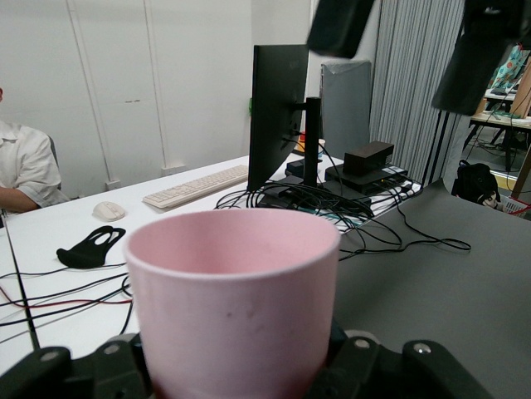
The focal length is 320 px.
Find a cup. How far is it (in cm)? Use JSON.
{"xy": [236, 308], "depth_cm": 8.0}
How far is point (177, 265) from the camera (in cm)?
12.9
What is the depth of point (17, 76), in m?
1.63
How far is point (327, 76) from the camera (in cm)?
205.2
